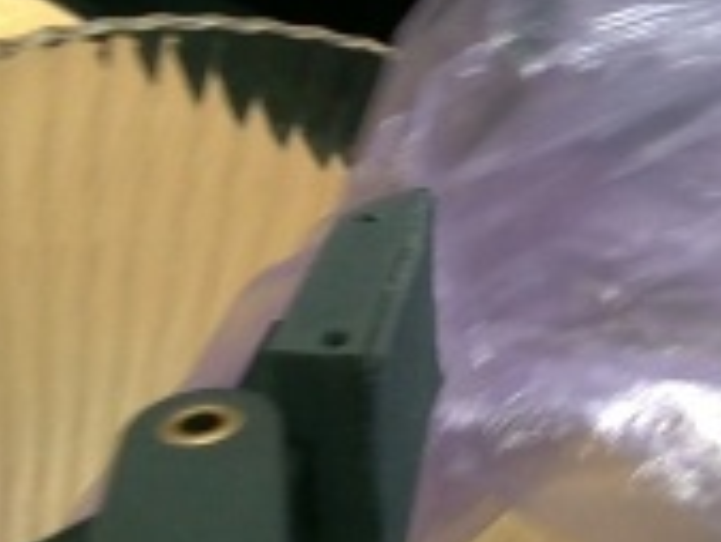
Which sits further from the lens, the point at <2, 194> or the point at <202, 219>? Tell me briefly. Probably the point at <202, 219>.
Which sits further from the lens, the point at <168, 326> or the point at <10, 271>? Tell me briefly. Probably the point at <168, 326>.
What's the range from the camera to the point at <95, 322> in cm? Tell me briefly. Estimated at 26.6 cm.
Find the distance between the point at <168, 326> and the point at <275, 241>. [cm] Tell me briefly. It comes to 3.9 cm.
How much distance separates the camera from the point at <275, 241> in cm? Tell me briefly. Estimated at 27.3 cm.
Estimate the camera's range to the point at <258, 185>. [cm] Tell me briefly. Its depth is about 26.5 cm.
